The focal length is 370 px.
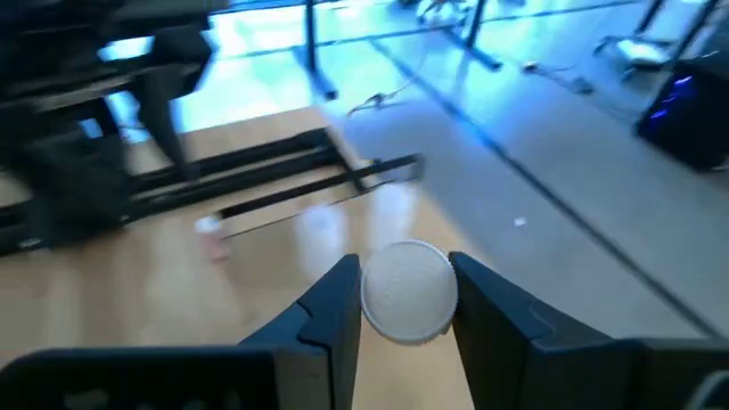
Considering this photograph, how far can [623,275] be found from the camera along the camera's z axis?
1.594 meters

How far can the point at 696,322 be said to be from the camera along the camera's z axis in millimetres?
1465

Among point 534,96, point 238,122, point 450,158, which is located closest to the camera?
point 238,122

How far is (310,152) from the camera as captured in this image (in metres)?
0.630

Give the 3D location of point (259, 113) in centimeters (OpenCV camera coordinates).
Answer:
(-67.5, -55.0, 220.2)

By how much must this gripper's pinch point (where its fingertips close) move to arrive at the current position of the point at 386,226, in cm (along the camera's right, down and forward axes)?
(0.1, -0.2, 18.8)

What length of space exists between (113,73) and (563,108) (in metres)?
2.772

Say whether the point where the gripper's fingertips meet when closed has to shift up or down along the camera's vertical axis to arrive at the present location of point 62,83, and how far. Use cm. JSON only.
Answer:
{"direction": "up", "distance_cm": 8.5}

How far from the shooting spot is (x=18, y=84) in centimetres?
18.9

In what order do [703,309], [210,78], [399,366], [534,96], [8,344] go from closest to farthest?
1. [399,366]
2. [8,344]
3. [703,309]
4. [210,78]
5. [534,96]

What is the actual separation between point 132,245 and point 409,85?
2.316 meters

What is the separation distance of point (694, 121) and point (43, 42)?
9.158 ft

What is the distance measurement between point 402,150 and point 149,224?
165.9 centimetres

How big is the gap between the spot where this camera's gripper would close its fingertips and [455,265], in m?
0.017

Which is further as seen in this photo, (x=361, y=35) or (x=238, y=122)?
(x=361, y=35)

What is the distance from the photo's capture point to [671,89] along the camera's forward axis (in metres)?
2.138

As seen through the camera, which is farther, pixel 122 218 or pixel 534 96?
pixel 534 96

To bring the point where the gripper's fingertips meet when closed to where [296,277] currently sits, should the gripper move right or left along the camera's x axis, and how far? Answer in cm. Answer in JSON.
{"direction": "left", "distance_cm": 7.2}

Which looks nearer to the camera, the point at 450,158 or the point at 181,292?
the point at 181,292

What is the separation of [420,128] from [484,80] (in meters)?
0.843

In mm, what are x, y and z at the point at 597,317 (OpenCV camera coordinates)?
(890, 442, 1445)

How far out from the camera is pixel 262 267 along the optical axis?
306 mm

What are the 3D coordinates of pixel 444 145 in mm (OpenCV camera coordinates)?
(418, -345, 2123)

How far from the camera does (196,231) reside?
1.670 ft

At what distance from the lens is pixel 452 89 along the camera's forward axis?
2571mm

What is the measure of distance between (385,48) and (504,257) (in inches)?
80.17

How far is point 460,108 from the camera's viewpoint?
2.404 meters
